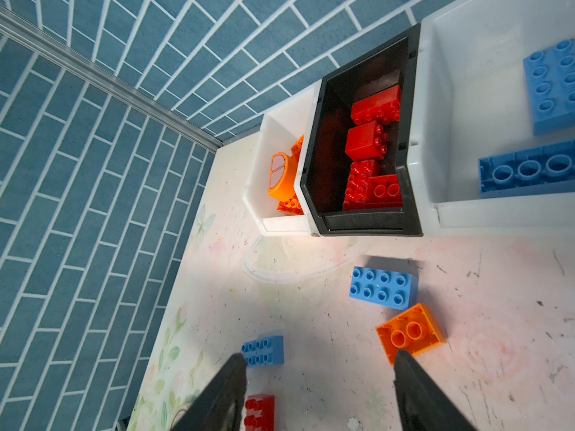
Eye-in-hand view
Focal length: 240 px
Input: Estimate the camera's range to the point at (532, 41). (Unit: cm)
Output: 19.5 centimetres or so.
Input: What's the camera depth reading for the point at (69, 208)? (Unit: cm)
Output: I'd estimate 58.7 centimetres.
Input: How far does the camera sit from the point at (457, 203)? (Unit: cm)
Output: 17.8 centimetres from the camera.
